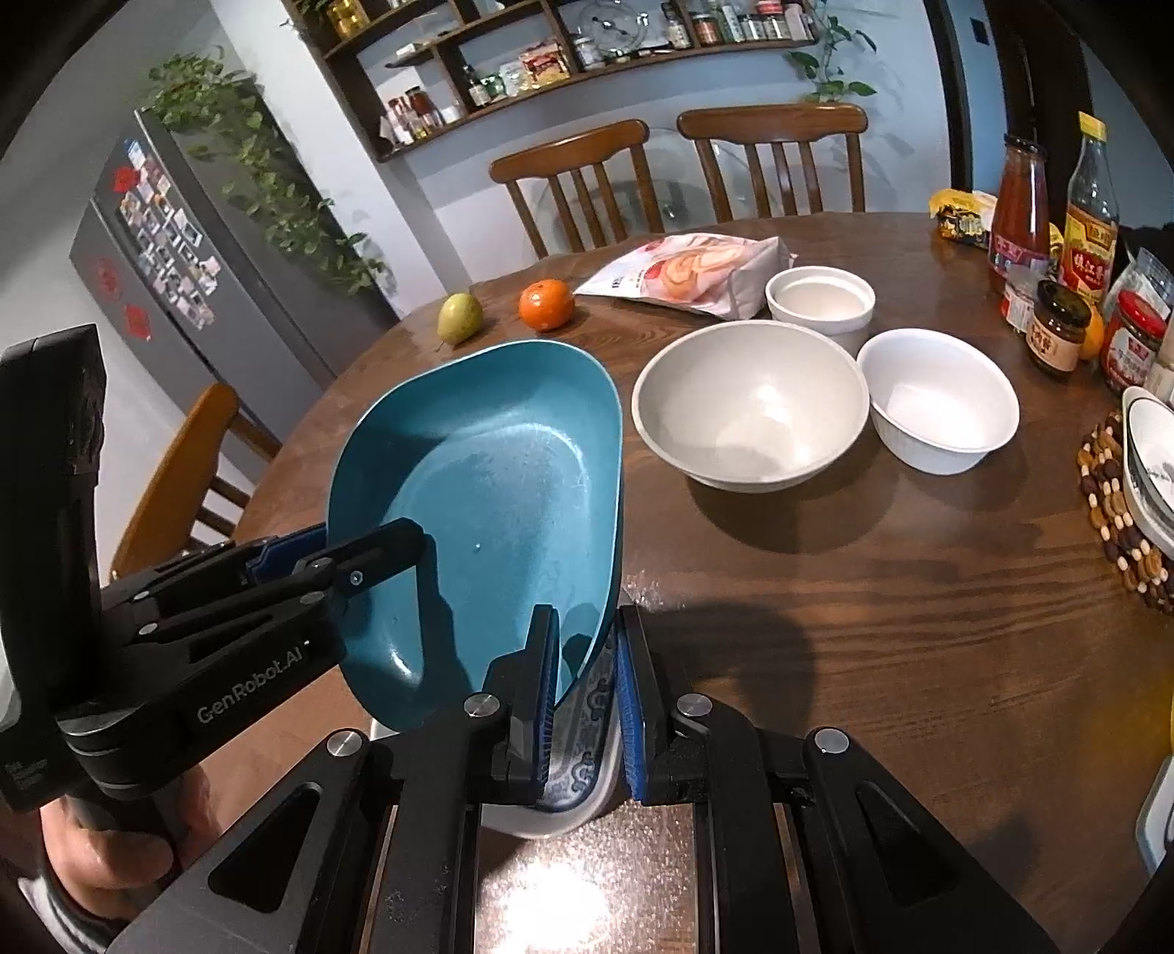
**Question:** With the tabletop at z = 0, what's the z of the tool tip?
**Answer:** 4.5 in

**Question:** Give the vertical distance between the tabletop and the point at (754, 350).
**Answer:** 1.7 in

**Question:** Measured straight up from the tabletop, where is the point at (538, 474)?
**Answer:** 4.8 in

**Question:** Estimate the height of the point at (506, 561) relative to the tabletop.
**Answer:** 4.4 in

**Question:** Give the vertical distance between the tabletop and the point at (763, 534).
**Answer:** 0.0 in

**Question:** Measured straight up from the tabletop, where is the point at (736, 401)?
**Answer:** 0.7 in

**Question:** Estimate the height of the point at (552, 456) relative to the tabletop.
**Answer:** 4.9 in

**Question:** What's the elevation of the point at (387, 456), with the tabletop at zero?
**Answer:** 5.4 in

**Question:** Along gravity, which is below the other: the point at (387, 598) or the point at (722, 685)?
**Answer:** the point at (722, 685)

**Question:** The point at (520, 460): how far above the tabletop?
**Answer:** 4.9 in

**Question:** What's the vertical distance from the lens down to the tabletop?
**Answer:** 9.1 in

